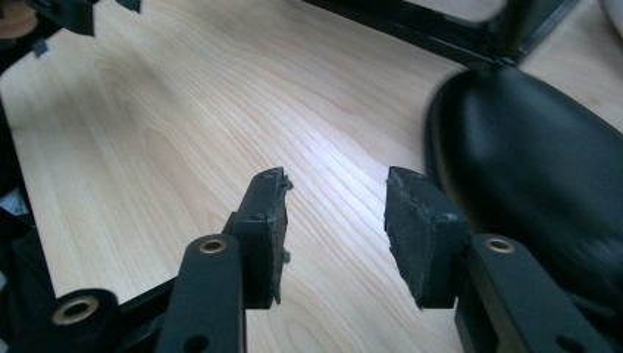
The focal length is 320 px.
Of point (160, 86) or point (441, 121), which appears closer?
point (441, 121)

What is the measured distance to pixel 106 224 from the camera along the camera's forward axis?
260 mm

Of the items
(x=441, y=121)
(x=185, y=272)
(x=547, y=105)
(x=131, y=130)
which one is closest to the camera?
(x=185, y=272)

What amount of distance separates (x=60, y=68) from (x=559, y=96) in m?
0.53

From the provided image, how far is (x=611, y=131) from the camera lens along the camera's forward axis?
0.449 feet

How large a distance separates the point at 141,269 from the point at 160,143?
0.375ft

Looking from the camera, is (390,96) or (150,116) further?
(150,116)

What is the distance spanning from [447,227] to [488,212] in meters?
0.08

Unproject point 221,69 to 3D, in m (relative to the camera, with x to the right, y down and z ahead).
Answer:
(-0.088, -0.104, 0.314)

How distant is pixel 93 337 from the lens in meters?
0.05

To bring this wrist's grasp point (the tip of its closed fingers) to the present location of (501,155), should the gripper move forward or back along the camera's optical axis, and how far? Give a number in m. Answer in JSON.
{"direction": "forward", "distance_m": 0.029}

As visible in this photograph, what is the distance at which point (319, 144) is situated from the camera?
0.24 metres

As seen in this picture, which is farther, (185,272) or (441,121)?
(441,121)

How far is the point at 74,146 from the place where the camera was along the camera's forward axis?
32.3 cm

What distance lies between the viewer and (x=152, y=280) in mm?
223

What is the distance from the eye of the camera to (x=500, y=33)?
8.27 inches

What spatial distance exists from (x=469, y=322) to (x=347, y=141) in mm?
174

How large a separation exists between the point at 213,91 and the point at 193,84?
0.03 m

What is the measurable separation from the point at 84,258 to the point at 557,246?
0.30 m

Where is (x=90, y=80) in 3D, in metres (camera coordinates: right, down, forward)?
(-0.262, -0.114, 0.377)

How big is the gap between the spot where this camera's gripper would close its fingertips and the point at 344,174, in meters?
0.11

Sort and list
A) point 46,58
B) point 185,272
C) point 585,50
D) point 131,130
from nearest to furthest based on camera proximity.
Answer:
point 185,272, point 585,50, point 131,130, point 46,58

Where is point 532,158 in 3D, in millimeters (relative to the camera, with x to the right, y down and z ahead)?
(94, -8, 135)

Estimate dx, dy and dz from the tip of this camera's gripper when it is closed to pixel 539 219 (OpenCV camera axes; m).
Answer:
(0.080, 0.011, 0.011)

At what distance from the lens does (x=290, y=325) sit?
182 mm

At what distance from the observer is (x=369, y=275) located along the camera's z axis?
0.599ft

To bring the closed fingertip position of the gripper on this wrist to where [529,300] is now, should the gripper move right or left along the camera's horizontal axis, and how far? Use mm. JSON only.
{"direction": "right", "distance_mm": 29}
